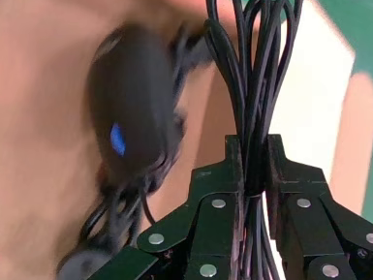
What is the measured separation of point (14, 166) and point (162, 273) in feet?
0.493

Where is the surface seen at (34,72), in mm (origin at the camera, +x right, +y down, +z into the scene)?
(-78, -35, 228)

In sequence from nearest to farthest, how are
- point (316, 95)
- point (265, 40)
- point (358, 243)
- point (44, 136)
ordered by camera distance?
point (358, 243) → point (265, 40) → point (44, 136) → point (316, 95)

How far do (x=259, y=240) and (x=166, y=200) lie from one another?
12.7cm

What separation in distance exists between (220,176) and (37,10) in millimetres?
154

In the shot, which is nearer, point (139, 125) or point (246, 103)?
point (246, 103)

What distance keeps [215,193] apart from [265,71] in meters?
0.049

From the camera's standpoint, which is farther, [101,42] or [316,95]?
[316,95]

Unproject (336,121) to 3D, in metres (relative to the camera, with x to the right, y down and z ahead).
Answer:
(0.132, -0.016, 0.361)

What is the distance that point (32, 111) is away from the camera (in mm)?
228

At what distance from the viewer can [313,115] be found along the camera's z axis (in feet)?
1.131

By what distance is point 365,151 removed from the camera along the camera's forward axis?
0.386m

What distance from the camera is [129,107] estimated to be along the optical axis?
233 millimetres

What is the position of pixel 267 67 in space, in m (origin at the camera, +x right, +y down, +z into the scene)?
(0.028, -0.025, 0.143)

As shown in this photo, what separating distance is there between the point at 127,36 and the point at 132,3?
29mm

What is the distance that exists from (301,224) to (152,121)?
0.462 ft

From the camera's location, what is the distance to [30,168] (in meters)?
0.228

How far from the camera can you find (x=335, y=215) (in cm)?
10.5

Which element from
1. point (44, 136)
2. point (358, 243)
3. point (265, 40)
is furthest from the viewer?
point (44, 136)

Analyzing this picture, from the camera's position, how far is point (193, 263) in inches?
3.54

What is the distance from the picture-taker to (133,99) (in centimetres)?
23.2

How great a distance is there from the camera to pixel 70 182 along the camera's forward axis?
23.9 cm

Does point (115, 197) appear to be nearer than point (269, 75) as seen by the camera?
No
